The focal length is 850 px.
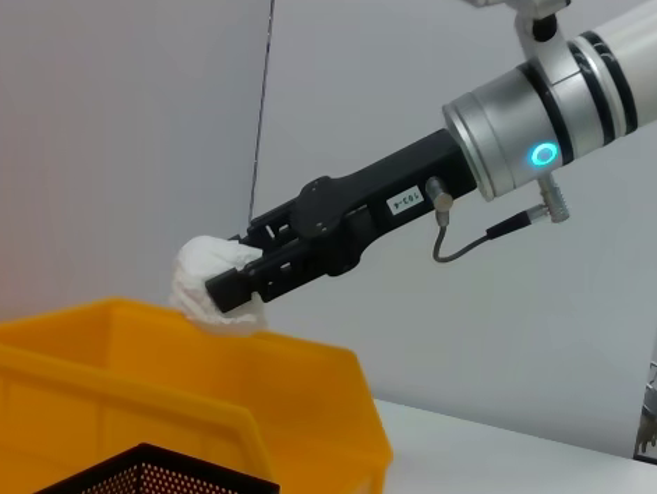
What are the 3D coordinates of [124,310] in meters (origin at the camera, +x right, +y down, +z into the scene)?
(-0.137, 0.043, 0.577)

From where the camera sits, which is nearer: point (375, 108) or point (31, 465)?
point (31, 465)

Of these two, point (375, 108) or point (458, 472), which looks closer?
point (458, 472)

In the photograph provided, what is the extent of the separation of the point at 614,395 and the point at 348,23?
426 mm

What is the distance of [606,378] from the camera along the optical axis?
77.3cm

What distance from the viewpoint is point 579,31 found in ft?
2.465

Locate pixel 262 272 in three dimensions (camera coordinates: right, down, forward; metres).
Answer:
(-0.035, 0.014, 0.455)

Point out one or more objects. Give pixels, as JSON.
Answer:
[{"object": "ball", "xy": [209, 275]}, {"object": "bin", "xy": [166, 383]}]

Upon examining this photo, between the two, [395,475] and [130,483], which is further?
[395,475]

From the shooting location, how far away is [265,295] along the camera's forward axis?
464mm

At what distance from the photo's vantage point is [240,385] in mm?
548

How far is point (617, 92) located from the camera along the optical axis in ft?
1.355

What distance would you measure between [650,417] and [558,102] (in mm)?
1694

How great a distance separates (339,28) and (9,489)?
51.7cm

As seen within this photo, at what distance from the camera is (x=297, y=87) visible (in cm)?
83.4

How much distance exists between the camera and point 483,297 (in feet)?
2.627

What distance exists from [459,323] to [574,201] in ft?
0.511

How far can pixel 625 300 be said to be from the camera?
760 millimetres
